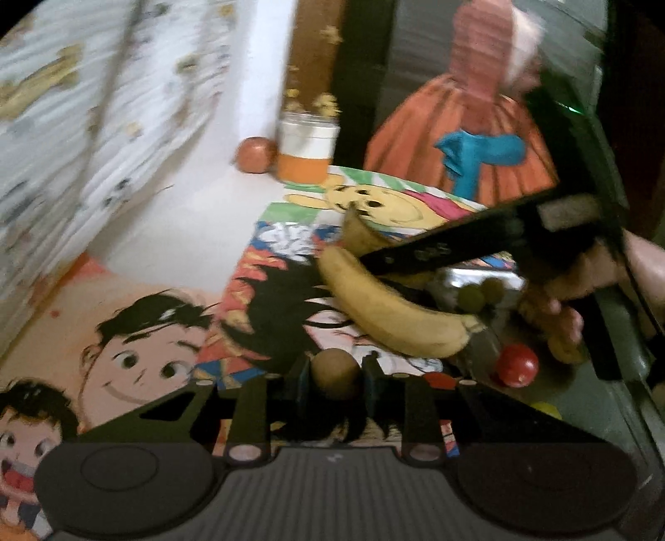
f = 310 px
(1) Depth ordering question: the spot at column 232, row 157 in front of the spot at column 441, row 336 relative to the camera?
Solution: no
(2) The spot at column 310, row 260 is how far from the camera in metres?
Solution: The spot at column 310, row 260 lies at roughly 0.272 meters from the camera.
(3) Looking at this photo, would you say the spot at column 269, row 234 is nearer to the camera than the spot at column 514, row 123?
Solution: yes
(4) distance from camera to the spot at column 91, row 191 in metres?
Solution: In this image, the depth of the spot at column 91, row 191 is roughly 0.164 meters.
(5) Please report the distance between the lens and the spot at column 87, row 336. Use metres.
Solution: The depth at the spot at column 87, row 336 is 0.152 meters.
